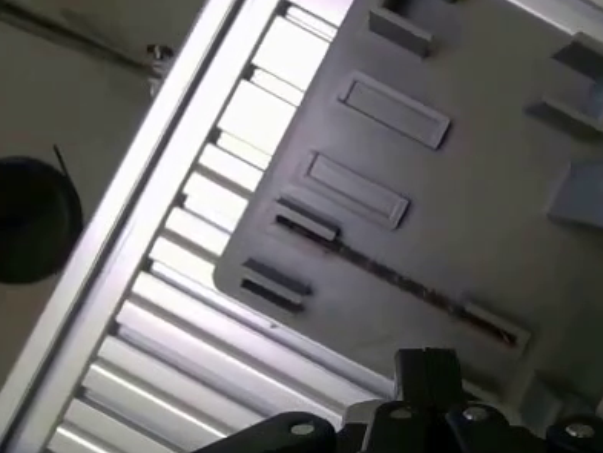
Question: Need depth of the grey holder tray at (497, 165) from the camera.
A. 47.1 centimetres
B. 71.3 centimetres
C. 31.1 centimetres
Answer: C.

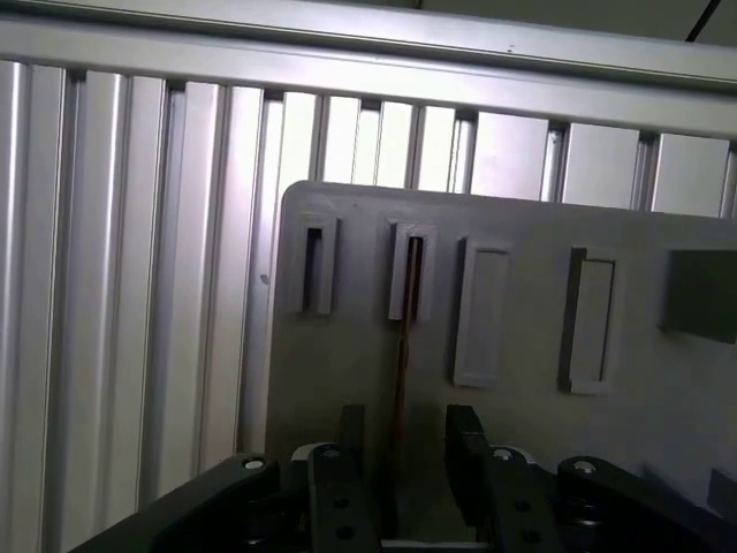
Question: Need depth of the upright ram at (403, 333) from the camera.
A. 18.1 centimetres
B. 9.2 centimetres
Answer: A.

